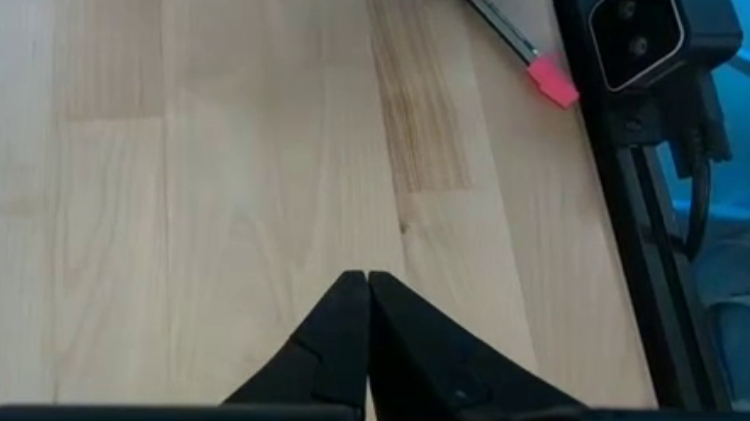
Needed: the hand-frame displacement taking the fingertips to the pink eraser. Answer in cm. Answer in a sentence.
Move the gripper 10.0 centimetres right, 2.3 centimetres up and 16.3 centimetres forward.
